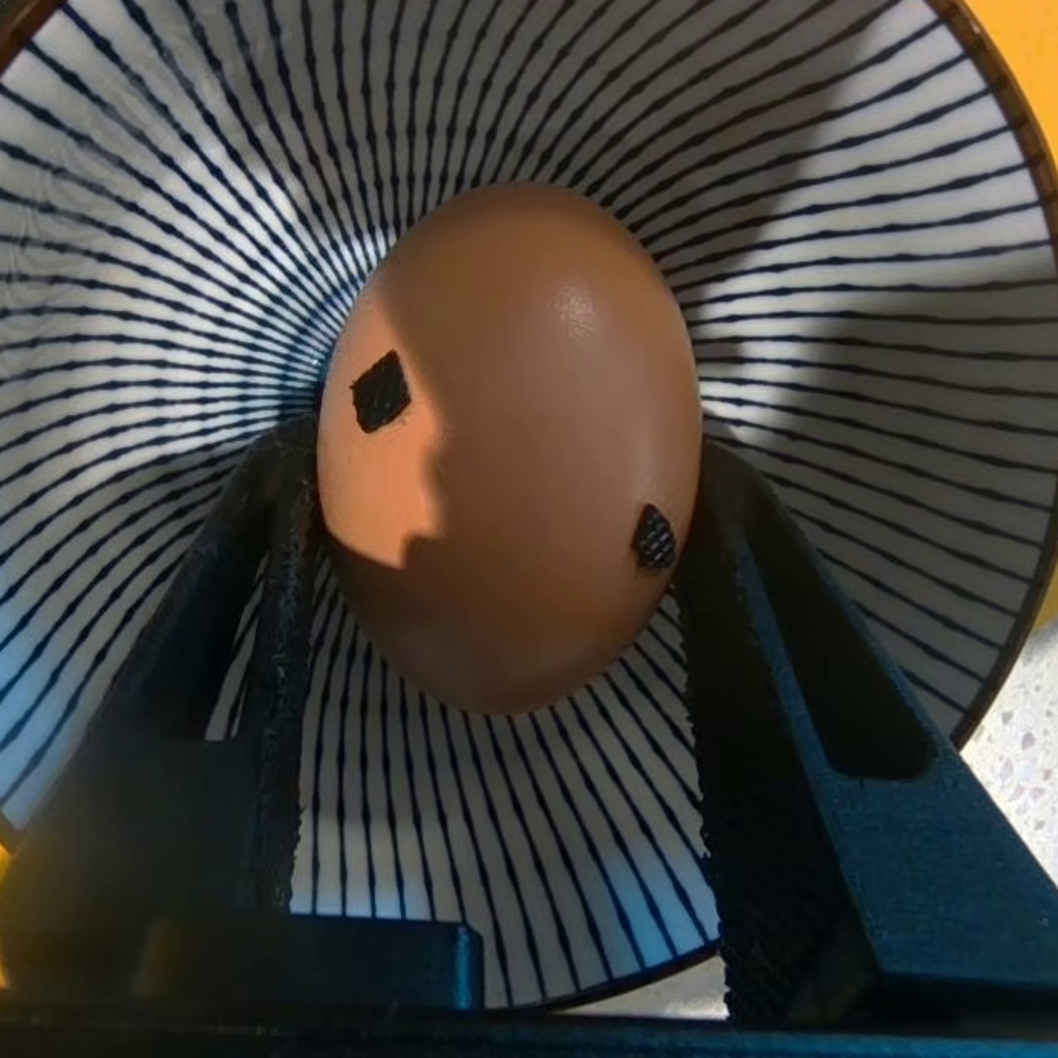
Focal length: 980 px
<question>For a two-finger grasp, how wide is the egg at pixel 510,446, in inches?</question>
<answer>1.5 inches</answer>
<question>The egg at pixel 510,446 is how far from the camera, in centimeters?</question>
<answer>8.8 centimeters</answer>
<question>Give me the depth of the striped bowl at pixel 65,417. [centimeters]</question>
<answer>10.6 centimeters</answer>
